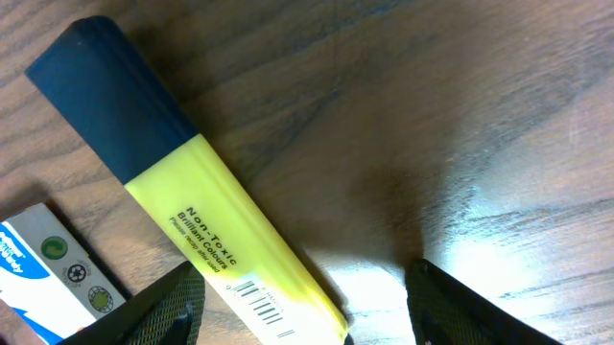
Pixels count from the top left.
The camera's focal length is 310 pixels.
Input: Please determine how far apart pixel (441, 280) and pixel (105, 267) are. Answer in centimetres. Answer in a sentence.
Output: As the crow flies, pixel (441, 280) to pixel (105, 267) is 11.3cm.
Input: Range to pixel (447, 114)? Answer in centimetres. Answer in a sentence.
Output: Pixel (447, 114) is at a depth of 7.7cm.
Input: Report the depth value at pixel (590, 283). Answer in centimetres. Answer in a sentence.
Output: The distance between the lens and pixel (590, 283) is 8.9cm.
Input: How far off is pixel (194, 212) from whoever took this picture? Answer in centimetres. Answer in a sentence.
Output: Along the camera's viewing axis, pixel (194, 212) is 8.2cm out.
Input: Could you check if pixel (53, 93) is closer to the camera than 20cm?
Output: Yes.
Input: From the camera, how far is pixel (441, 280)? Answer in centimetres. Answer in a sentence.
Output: The distance from the camera to pixel (441, 280) comes out to 8.0cm.
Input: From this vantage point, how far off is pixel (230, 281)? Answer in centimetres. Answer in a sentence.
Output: Pixel (230, 281) has a depth from the camera of 8.9cm.
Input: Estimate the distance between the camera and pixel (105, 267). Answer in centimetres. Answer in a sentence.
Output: From where the picture was taken, pixel (105, 267) is about 11.2cm away.
